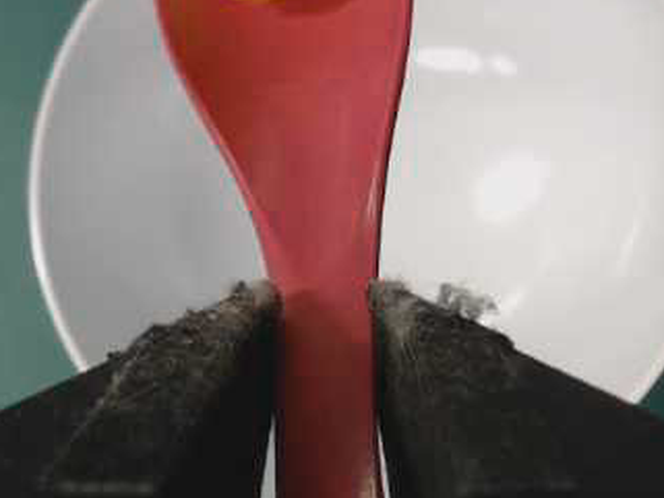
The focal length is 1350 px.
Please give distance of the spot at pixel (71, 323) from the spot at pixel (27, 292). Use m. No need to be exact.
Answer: 0.07 metres.
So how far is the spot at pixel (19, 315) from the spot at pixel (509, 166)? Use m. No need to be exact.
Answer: 0.14 metres.
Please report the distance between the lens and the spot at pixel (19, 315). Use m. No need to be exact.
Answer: 0.37 metres.
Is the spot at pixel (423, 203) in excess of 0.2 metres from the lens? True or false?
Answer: True.
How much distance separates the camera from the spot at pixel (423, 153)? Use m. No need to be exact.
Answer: 0.35 metres.
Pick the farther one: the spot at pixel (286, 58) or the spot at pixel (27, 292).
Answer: The spot at pixel (27, 292).
